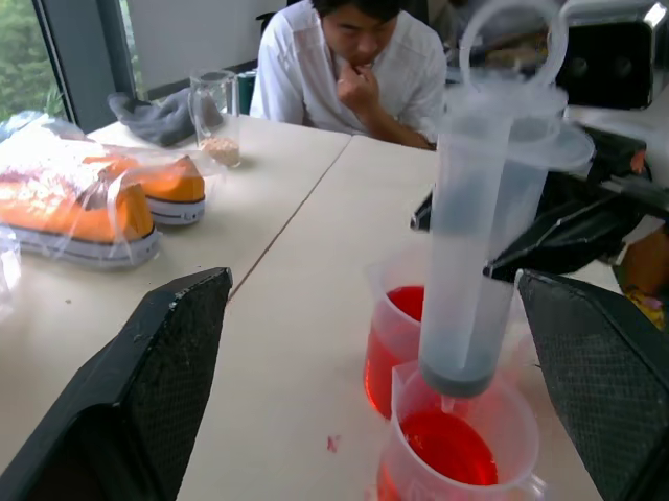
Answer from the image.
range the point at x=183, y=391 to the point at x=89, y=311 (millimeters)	341
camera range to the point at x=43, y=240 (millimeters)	385
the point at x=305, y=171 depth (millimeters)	610
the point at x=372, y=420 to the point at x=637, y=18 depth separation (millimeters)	150
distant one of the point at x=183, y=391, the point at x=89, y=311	point at x=89, y=311
